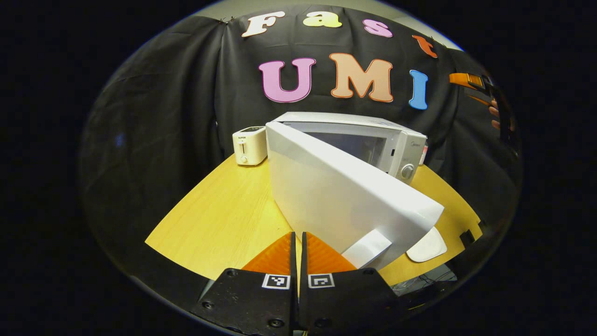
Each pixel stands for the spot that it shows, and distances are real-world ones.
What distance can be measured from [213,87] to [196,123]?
0.272 m

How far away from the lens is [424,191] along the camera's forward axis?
41.3 cm

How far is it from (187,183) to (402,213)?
83.0 cm

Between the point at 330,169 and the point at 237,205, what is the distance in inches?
13.35

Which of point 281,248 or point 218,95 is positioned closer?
point 281,248

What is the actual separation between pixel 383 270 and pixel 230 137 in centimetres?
94.8

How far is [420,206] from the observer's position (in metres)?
0.078

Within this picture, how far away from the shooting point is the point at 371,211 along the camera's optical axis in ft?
0.355

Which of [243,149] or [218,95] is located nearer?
[243,149]

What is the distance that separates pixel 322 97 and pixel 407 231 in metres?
0.735

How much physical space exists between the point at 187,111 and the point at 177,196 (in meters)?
0.475

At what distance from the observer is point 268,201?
0.412m

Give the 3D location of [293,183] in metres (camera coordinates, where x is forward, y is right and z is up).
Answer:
(0.240, -0.008, -0.021)

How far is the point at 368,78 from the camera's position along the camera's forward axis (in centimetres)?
54.0

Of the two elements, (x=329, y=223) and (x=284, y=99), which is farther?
(x=284, y=99)

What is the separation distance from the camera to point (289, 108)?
2.312ft

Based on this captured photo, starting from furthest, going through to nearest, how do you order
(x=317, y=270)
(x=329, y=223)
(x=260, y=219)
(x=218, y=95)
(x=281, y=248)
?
(x=218, y=95), (x=260, y=219), (x=329, y=223), (x=281, y=248), (x=317, y=270)

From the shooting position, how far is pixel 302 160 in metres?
0.195

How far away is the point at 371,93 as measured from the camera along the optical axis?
0.581m

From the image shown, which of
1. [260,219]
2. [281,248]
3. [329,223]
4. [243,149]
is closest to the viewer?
[281,248]

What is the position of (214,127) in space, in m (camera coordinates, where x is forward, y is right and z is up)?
(0.755, -0.500, 0.302)

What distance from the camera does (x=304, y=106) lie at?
0.686m

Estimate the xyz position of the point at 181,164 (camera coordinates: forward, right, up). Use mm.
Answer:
(558, -568, 42)
